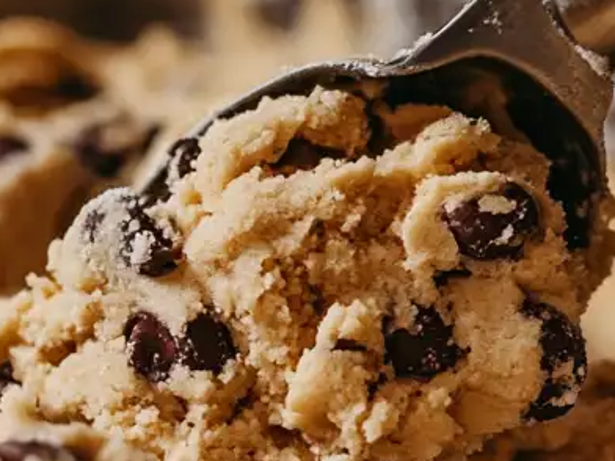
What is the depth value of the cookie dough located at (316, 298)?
About 42.5 cm.
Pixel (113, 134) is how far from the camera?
About 50.4 cm.
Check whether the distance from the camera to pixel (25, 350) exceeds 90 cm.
No.
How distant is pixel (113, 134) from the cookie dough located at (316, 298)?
About 8.6 cm.
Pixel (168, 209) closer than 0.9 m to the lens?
Yes.
